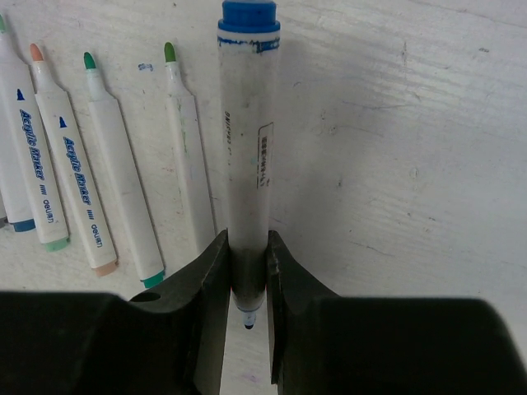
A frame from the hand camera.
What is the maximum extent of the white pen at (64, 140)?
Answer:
The actual length of the white pen at (64, 140) is close to 0.111m.
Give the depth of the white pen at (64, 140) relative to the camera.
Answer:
The camera depth at the white pen at (64, 140) is 0.147m.
